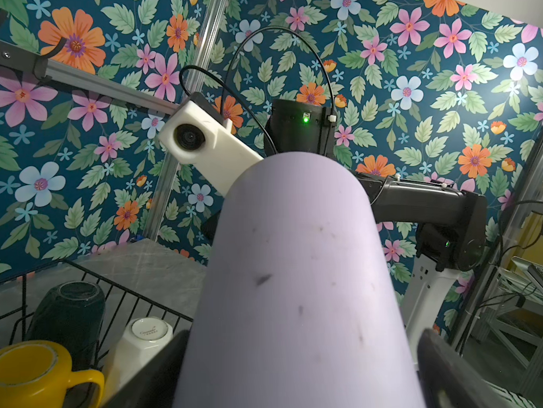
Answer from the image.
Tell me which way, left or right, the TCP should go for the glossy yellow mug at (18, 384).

left

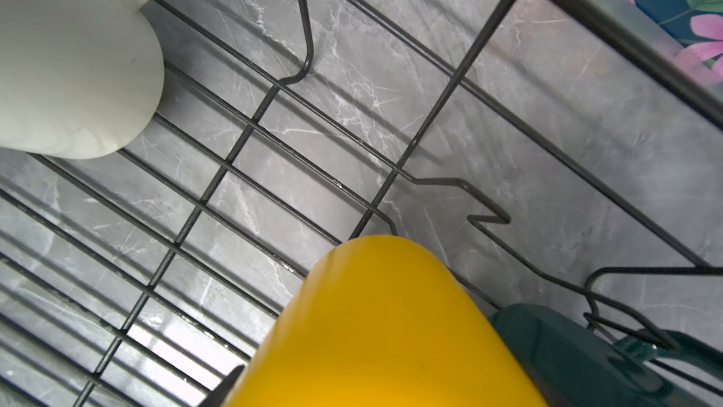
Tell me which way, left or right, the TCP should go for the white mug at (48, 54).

left

